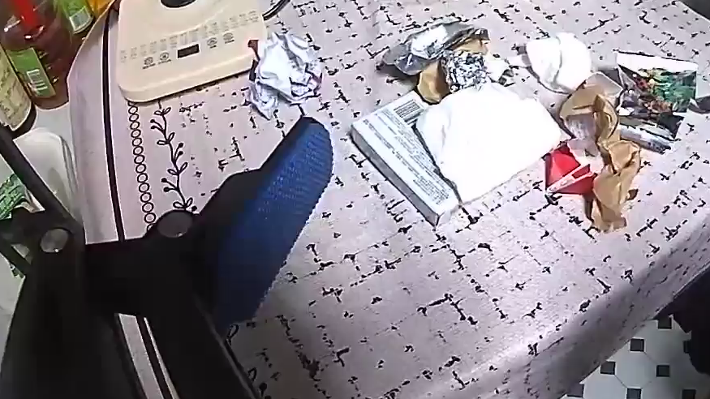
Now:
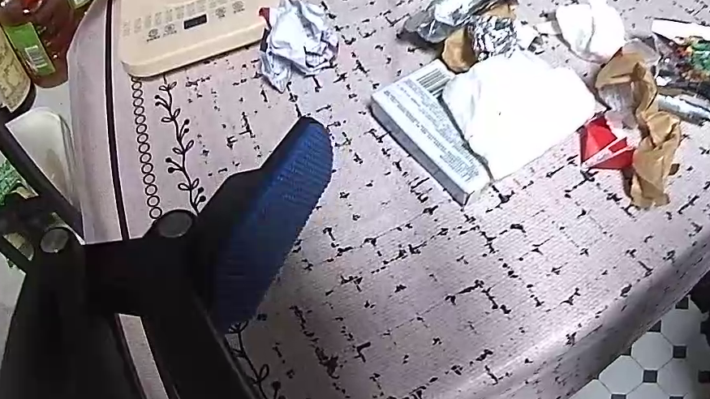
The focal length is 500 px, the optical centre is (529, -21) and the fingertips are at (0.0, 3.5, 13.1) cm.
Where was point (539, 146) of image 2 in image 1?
[506, 172]
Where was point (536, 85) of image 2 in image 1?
[504, 115]
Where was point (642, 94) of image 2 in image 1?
[603, 124]
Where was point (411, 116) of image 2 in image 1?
[388, 143]
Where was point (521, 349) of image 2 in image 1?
[486, 357]
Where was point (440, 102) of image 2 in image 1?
[414, 131]
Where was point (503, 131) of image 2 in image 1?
[472, 158]
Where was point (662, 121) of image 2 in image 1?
[623, 149]
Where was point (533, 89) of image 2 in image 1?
[501, 119]
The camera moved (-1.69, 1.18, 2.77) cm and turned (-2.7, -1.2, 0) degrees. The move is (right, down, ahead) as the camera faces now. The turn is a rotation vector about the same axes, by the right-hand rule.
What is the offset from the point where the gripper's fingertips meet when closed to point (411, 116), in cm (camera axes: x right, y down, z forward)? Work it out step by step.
Same point in image 1: (388, 143)
Lens distortion: too large to triangulate
Depth by eye ≈ 33.4 cm
Right of the camera ≈ -8.2 cm
Down from the camera ≈ 9.6 cm
From the fingertips = (right, down, depth) − fingertips = (-8.2, 9.6, 33.4) − (0.0, 3.5, 13.1) = (-8.2, 6.1, 20.3) cm
Between the fingers? no
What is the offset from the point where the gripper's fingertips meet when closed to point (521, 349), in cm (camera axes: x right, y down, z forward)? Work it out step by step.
Same point in image 1: (486, 357)
Lens distortion: too large to triangulate
Depth by eye ≈ 22.8 cm
Right of the camera ≈ -0.4 cm
Down from the camera ≈ 21.2 cm
From the fingertips = (right, down, depth) − fingertips = (-0.4, 21.2, 22.8) − (0.0, 3.5, 13.1) = (-0.4, 17.7, 9.7) cm
Between the fingers? no
